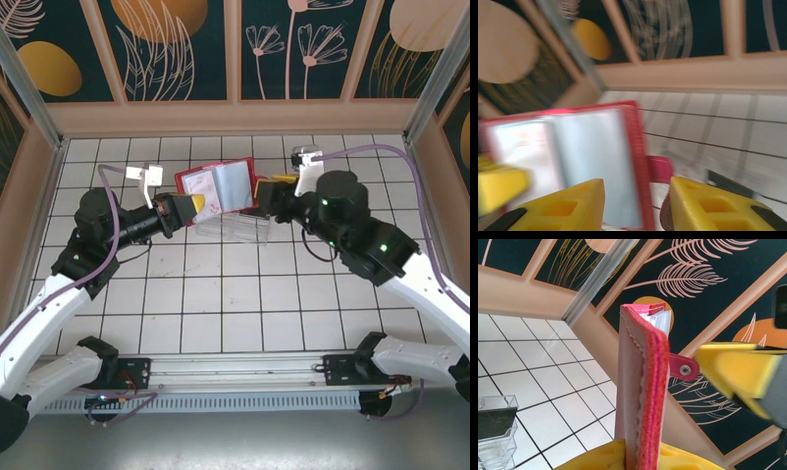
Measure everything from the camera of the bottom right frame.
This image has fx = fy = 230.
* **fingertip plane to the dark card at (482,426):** 187 mm
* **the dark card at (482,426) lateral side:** left
